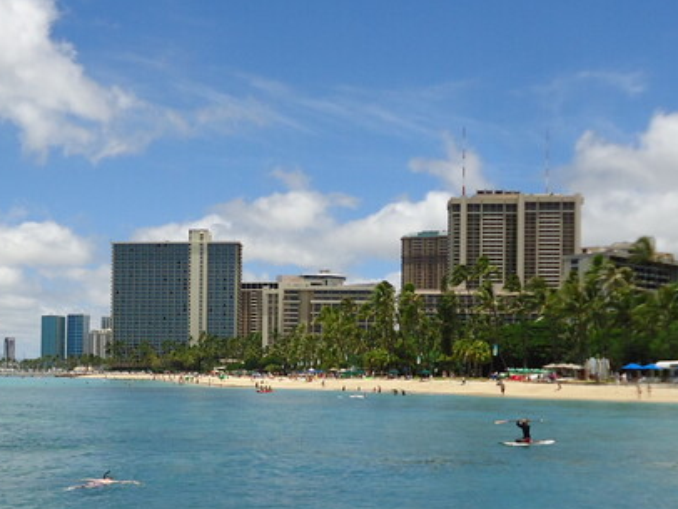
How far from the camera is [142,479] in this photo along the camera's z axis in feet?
104

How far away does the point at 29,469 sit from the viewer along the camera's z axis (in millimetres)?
34340

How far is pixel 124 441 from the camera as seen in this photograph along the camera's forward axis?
4929cm

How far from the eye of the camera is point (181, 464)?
1462 inches

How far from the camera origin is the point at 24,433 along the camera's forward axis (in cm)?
5523

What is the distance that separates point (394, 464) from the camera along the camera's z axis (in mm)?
38012

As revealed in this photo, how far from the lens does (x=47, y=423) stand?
65425 millimetres

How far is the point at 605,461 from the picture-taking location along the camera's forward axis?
4018 centimetres

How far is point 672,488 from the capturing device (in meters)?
31.5
